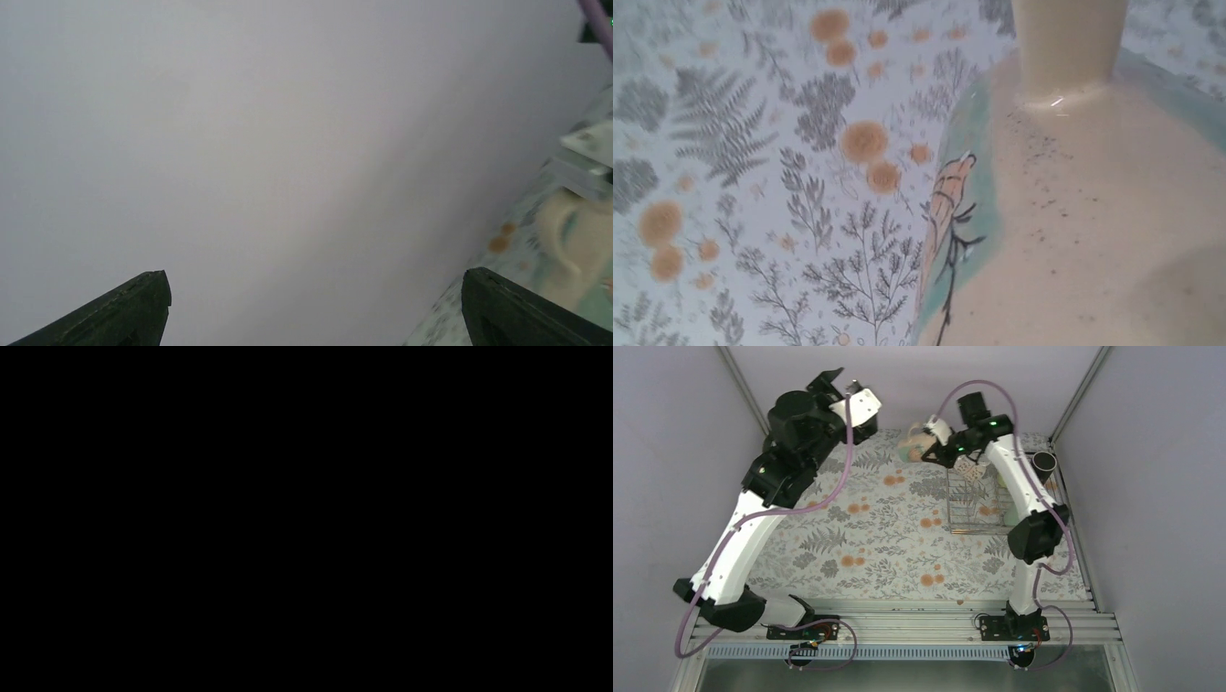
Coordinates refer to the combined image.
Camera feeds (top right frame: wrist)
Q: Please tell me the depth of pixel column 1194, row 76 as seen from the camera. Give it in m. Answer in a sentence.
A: In this image, the depth of pixel column 1194, row 76 is roughly 0.416 m.
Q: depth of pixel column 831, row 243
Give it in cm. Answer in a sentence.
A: The camera sees pixel column 831, row 243 at a depth of 39.3 cm.
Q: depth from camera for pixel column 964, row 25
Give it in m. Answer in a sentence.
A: The range from the camera to pixel column 964, row 25 is 0.475 m.
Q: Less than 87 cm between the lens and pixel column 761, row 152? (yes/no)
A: Yes
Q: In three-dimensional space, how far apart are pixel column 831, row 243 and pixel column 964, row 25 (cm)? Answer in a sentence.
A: The distance from pixel column 831, row 243 to pixel column 964, row 25 is 24.8 cm.
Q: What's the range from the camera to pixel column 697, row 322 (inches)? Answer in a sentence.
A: The distance between the lens and pixel column 697, row 322 is 14.9 in.
